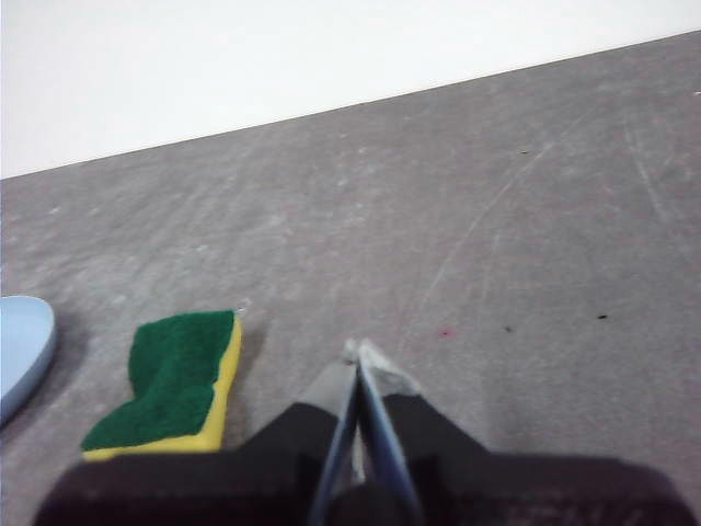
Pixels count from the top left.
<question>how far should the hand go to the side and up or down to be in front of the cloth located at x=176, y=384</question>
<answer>left 0.101 m; down 0.091 m</answer>
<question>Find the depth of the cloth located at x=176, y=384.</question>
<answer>0.276 m</answer>
